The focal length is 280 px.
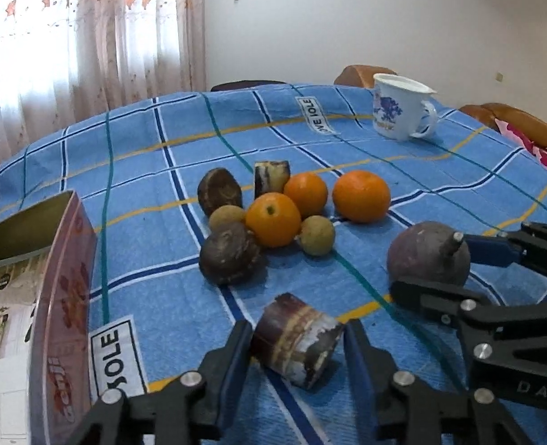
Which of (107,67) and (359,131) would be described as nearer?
(359,131)

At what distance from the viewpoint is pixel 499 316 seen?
0.07 m

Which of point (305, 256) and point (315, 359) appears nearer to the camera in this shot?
point (315, 359)

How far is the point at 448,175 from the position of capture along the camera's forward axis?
0.30 metres

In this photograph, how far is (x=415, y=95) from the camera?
343mm

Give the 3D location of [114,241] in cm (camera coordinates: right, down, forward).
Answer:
(-12.9, 1.1, 19.6)

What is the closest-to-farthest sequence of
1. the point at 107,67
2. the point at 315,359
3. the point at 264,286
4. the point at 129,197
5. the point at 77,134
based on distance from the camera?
the point at 315,359 < the point at 264,286 < the point at 129,197 < the point at 77,134 < the point at 107,67

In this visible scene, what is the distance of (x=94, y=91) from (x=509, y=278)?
1546mm

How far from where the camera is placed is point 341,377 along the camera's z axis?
10.8 centimetres

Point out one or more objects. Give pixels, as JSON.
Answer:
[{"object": "open pink tin", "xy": [5, 344]}]

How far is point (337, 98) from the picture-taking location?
0.44 meters

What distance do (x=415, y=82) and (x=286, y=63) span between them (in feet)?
7.08

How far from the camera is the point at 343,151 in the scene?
1.085 ft

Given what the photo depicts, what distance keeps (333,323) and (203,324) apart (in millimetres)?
73

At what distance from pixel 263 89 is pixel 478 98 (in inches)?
112.72

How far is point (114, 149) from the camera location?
1.091 feet

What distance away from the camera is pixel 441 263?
0.12m

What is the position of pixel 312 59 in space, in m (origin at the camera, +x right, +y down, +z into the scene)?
(0.309, -1.468, 2.133)
